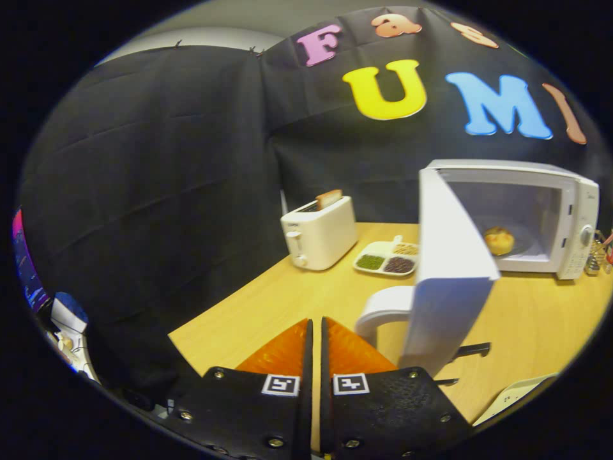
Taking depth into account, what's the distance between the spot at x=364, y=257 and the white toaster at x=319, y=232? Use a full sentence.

The vector from the spot at x=364, y=257 to the white toaster at x=319, y=232 has a length of 5.7 inches.

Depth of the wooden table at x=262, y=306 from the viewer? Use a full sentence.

From the viewpoint of this photo, the wooden table at x=262, y=306 is 16.5 inches away.

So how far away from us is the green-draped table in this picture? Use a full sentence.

This photo doesn't show any green-draped table.

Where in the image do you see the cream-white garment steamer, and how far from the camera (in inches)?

I can't tell, because I don't see any cream-white garment steamer.

